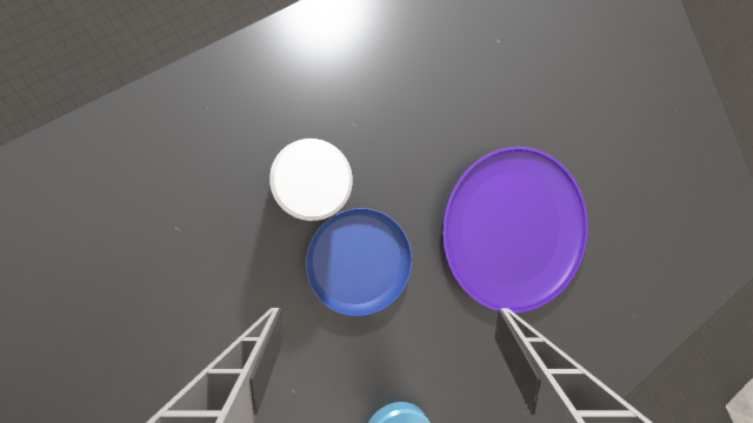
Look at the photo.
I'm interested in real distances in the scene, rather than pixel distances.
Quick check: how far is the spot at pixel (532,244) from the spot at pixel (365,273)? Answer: about 24.2cm
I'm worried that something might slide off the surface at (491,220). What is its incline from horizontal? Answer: about 0 degrees
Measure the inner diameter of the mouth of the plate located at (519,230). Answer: about 21.5cm
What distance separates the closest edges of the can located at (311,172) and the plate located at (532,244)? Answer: about 13.9cm
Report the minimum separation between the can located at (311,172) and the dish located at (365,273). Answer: about 1.0cm
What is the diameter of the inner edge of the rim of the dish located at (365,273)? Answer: about 12.5cm
